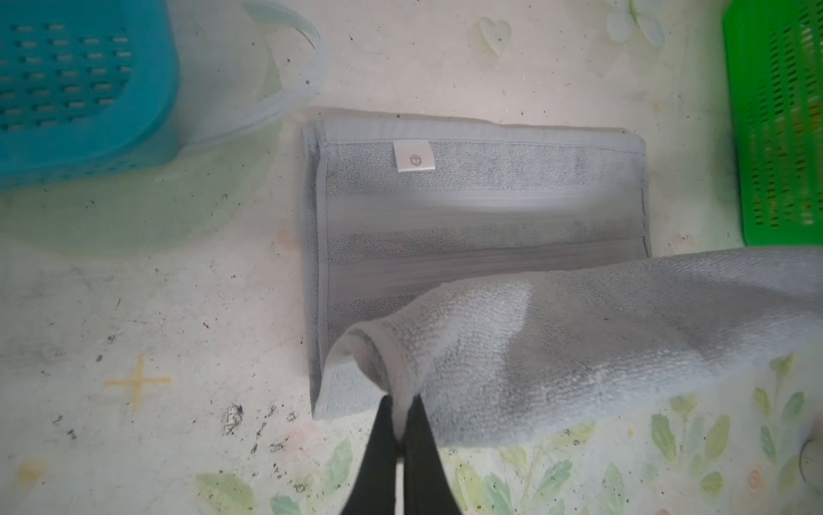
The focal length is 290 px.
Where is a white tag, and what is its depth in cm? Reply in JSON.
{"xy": [413, 151], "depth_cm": 23.8}
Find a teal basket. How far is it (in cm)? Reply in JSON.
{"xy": [90, 81], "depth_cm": 17.8}
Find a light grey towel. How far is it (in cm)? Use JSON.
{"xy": [530, 199], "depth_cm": 26.7}
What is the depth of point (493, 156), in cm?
25.8
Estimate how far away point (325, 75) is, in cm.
22.2
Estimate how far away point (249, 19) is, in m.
0.209
